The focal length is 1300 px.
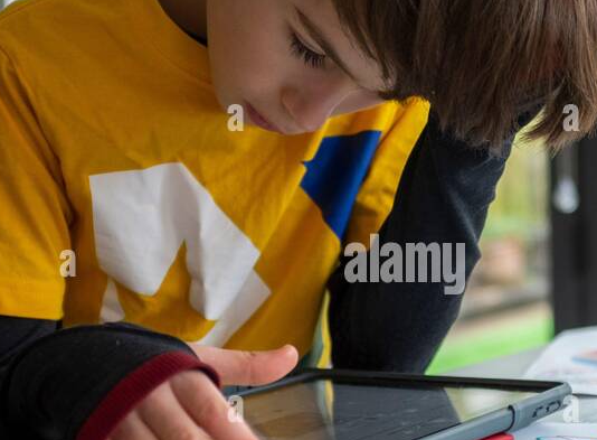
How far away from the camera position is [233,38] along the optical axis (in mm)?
809

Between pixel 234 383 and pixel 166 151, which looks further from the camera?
pixel 166 151

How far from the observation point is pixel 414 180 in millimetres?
938

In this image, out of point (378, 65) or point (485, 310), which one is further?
point (485, 310)

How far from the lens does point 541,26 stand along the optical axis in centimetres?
71

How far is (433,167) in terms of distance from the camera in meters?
0.91

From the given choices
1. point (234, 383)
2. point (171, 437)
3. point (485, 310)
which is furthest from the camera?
point (485, 310)

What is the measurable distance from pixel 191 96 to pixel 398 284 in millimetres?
198

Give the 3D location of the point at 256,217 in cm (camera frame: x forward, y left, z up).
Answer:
(93, 3, 0)

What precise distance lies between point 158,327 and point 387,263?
0.57ft

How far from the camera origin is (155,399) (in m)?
0.53

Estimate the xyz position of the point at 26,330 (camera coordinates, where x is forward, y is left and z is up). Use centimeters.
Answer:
(79, 16, -7)

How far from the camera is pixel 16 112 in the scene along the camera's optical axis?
86cm

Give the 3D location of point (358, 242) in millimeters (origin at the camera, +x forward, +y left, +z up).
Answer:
(986, -46, -17)

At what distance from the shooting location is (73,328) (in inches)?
24.2

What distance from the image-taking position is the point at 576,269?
2.06m

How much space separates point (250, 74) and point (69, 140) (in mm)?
137

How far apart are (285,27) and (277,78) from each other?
0.12 ft

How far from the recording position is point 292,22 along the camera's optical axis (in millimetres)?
754

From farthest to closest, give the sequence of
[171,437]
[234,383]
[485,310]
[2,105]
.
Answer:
[485,310]
[2,105]
[234,383]
[171,437]

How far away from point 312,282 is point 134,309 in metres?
0.14

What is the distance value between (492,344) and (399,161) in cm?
196

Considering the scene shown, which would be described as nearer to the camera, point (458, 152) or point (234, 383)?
point (234, 383)
